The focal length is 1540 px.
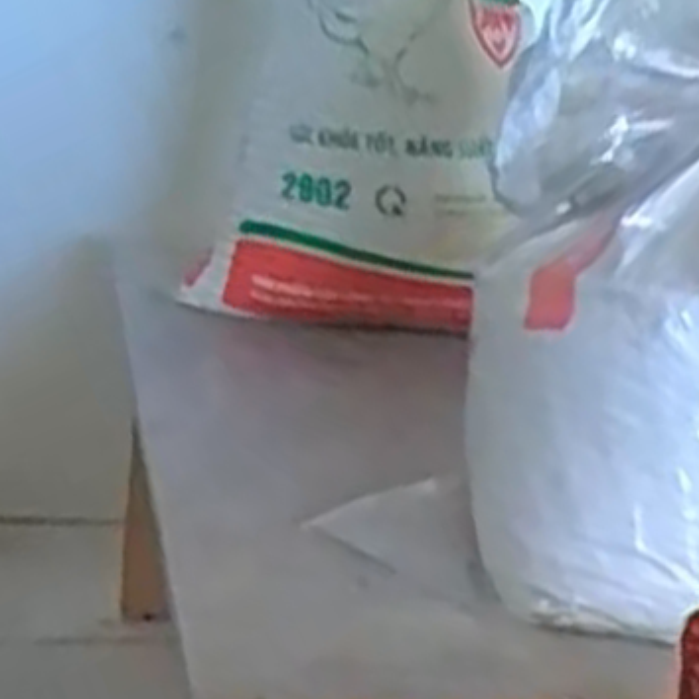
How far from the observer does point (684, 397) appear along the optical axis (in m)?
1.01

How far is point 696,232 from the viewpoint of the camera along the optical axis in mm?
1064

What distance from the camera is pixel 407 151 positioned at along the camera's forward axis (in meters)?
1.55

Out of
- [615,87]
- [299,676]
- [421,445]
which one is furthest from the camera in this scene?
[421,445]

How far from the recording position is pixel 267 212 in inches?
64.13

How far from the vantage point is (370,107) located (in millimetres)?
1527

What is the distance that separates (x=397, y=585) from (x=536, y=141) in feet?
1.10

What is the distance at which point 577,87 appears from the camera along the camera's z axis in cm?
109.6

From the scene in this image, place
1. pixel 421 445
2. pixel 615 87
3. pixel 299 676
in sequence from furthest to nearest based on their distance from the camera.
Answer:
pixel 421 445
pixel 615 87
pixel 299 676

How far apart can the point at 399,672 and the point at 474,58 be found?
0.73m

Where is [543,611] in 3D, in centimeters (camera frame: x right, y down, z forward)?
(13.4, 18.0, 104.7)

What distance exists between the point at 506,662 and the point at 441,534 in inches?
6.77

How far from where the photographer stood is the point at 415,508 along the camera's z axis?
3.985ft

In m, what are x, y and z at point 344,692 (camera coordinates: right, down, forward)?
(-0.003, 0.222, 0.989)

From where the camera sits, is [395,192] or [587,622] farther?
[395,192]

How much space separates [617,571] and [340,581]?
20.1 cm

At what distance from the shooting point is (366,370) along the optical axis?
158.2 centimetres

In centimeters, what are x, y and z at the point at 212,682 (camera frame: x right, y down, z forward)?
(-8.7, 21.2, 98.1)

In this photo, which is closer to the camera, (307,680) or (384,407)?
(307,680)

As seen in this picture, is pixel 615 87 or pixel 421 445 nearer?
pixel 615 87

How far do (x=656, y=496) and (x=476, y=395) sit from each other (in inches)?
7.73

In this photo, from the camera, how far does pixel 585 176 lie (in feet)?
3.56

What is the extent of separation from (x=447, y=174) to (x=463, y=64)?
112mm
